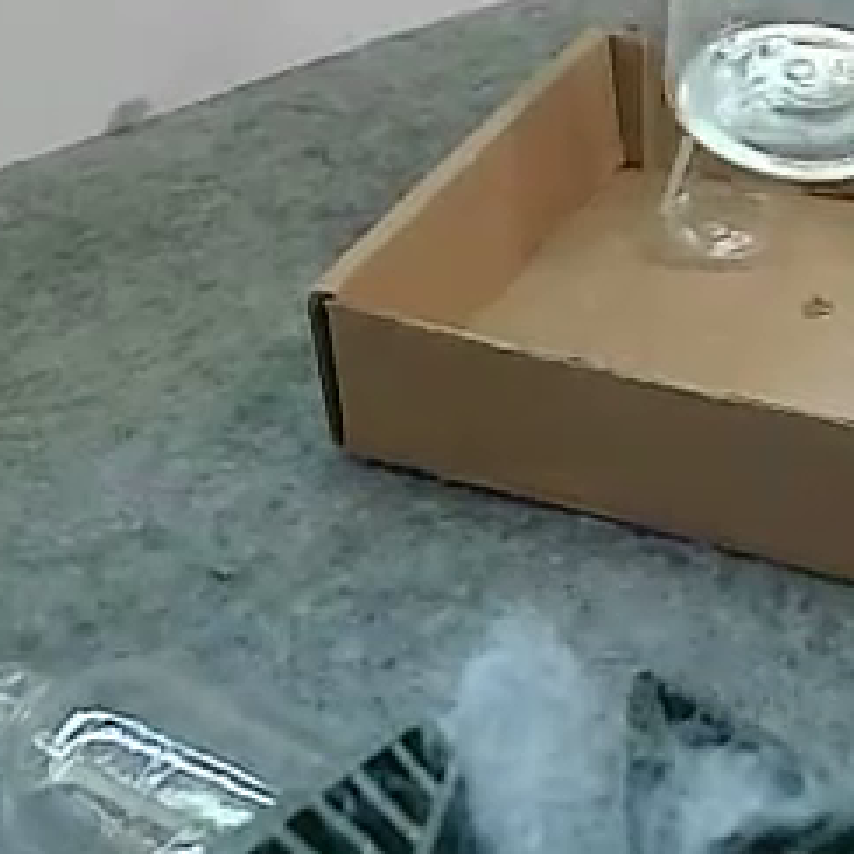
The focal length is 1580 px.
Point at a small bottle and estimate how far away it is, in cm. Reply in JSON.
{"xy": [124, 761], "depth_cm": 28.1}
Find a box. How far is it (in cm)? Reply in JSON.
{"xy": [754, 446], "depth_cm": 29.8}
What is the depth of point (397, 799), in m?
0.124
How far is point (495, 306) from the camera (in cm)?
39.0
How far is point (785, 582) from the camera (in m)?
0.310
